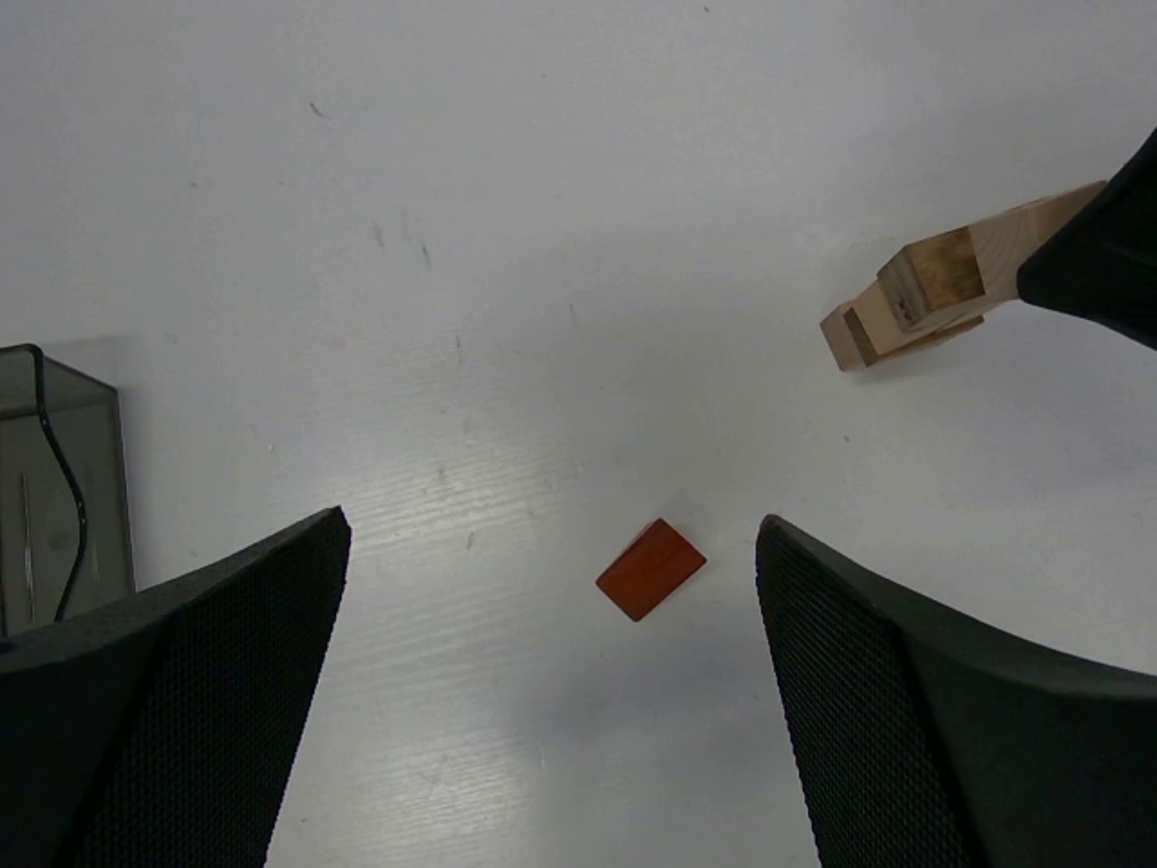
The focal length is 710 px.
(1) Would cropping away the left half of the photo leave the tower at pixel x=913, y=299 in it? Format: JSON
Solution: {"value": "yes"}
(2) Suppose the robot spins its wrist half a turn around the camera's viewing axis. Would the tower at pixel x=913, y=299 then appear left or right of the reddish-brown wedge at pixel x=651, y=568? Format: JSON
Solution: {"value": "left"}
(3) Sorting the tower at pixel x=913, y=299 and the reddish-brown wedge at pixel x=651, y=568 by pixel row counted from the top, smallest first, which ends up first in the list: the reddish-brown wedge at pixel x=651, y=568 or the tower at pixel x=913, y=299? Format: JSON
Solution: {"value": "the tower"}
